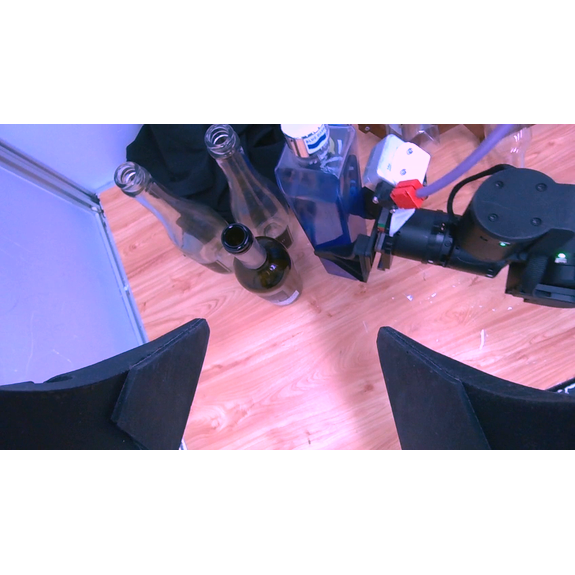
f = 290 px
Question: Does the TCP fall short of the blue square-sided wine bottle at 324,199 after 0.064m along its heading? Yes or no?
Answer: Yes.

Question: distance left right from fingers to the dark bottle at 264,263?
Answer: 0.035m left, roughly.

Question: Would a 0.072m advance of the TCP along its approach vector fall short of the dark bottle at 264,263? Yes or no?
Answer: Yes.

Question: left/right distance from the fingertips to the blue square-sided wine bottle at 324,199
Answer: Just about 0.026m right.

